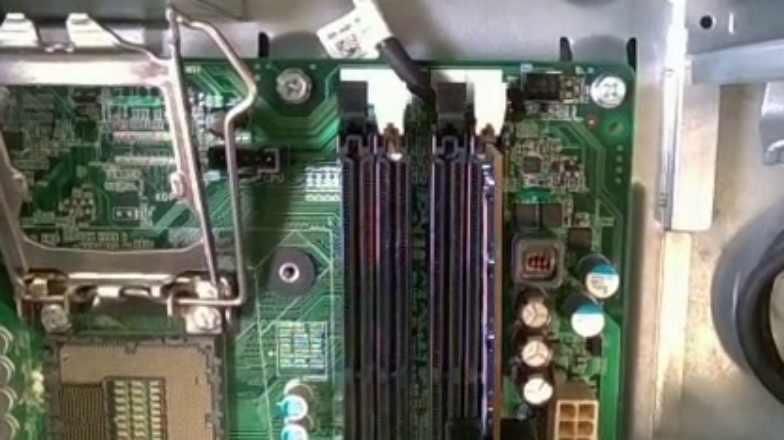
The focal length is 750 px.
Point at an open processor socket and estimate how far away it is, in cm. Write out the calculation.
Position in the image: (136, 410)
Edge pixels: (49, 420), (220, 420)
Size in the image = 220 - 49 = 171 px
Actual size ≈ 4.1 cm
Depth = focal length * actual size / size in the image = 750 * 4.1 / 171 = 18.0 cm
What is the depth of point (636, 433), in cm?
19.5
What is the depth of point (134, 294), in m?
0.17
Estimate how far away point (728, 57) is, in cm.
14.9
